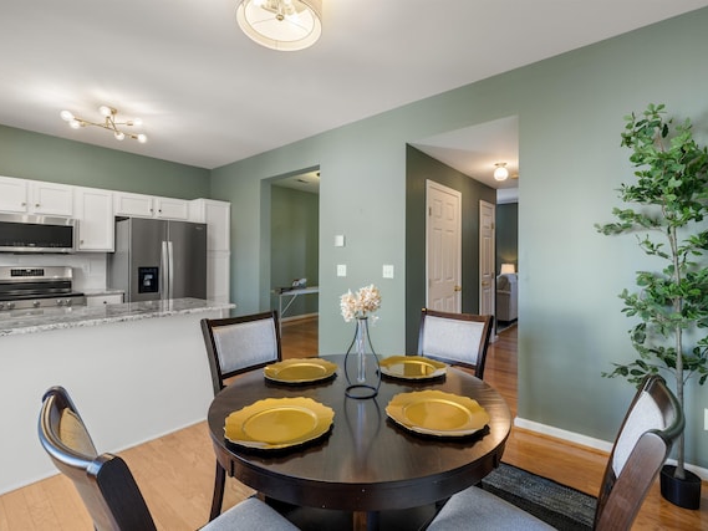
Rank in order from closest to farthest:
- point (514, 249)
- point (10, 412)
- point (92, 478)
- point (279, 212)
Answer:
point (92, 478) < point (10, 412) < point (279, 212) < point (514, 249)

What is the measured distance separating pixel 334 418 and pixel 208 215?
4435mm

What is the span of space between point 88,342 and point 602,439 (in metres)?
3.26

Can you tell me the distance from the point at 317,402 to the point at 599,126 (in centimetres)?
244

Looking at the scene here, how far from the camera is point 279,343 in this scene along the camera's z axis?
2.04 m

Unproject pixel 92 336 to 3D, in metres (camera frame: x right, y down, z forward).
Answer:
(-1.57, 0.43, 2.17)

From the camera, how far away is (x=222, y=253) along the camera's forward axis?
16.7 feet

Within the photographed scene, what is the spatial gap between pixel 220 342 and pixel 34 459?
4.21 feet

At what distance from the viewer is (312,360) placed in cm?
174

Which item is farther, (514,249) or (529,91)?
(514,249)

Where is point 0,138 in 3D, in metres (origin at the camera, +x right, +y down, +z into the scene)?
(-3.71, -1.33, 3.82)

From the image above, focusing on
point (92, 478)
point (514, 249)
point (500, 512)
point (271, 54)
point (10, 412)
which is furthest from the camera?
point (514, 249)

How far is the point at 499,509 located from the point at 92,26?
3223 mm

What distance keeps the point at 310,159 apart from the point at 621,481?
3.88 metres

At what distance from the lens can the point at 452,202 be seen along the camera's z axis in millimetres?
4192

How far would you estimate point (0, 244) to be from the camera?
11.6ft

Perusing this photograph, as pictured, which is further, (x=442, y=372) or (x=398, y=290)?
(x=398, y=290)

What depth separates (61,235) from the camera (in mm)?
3885

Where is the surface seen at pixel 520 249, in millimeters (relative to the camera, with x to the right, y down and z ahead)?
(1243, -120, 2608)

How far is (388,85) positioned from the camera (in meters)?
2.88

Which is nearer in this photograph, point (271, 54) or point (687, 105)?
point (687, 105)

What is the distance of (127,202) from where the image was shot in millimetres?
4396

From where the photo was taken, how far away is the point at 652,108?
185cm
